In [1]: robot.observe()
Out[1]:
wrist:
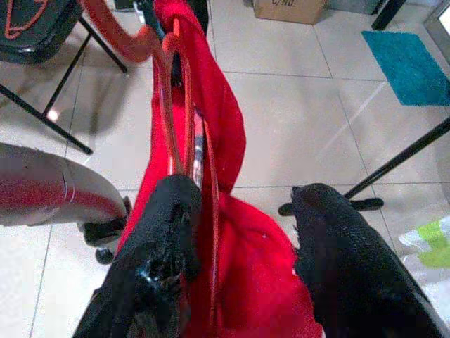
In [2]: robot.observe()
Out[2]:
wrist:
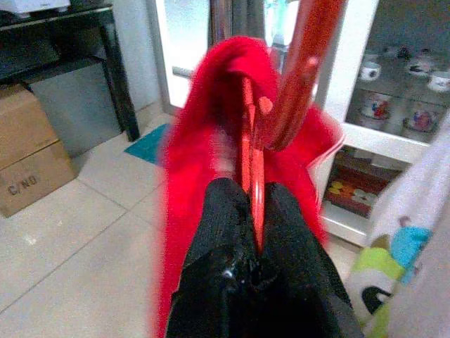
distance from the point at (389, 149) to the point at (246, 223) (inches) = 30.3
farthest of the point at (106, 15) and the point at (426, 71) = point at (106, 15)
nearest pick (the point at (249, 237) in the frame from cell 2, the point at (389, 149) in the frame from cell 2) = point at (249, 237) in the frame from cell 2
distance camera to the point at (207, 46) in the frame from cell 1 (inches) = 6.8
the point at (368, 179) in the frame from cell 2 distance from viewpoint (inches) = 37.6
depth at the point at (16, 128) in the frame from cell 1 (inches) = 37.7
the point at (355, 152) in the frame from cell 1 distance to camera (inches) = 43.1
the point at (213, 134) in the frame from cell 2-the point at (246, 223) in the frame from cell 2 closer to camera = point at (246, 223) in the frame from cell 2
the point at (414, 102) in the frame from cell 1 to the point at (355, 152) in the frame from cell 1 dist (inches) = 17.9
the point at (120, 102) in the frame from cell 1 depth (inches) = 42.1
